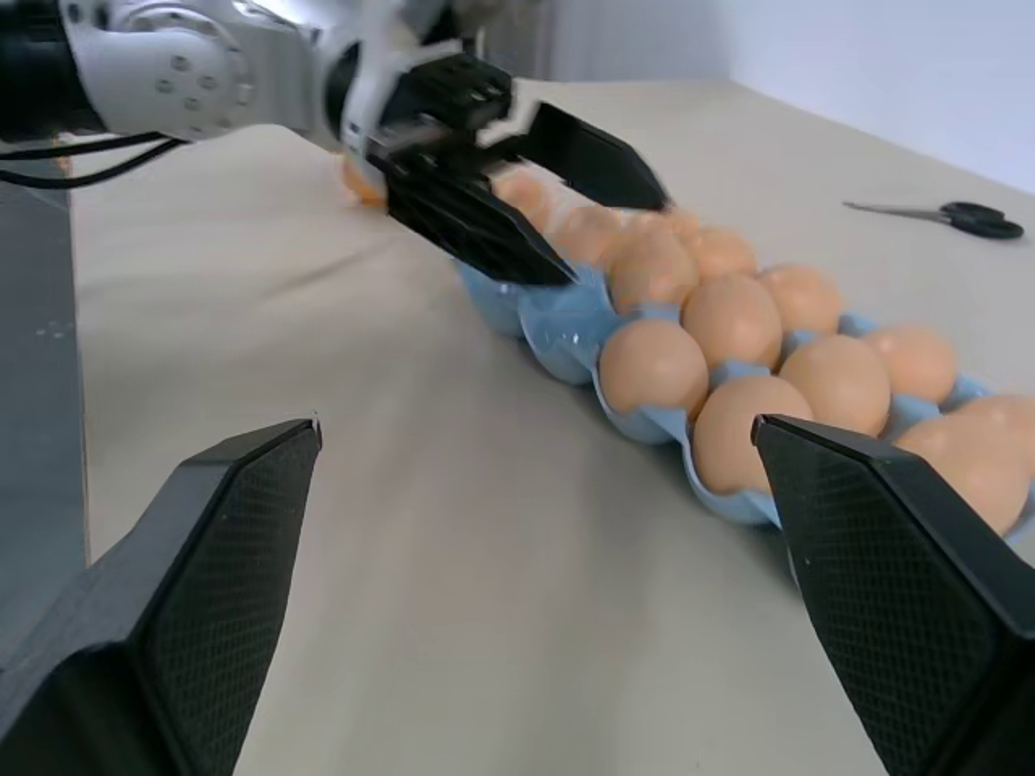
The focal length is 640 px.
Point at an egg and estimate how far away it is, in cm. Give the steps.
Pixel: (728, 461)
Edges: (713, 490), (777, 377)
Size in the image = sqrt((777 - 713)**2 + (490 - 377)**2) = 130 px
True size ~ 4.7 cm
Distance from the camera = focal length * true size / size in the image = 640 * 4.7 / 130 = 23.1 cm
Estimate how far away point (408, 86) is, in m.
0.230
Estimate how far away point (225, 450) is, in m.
0.080
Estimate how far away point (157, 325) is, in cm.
30.5
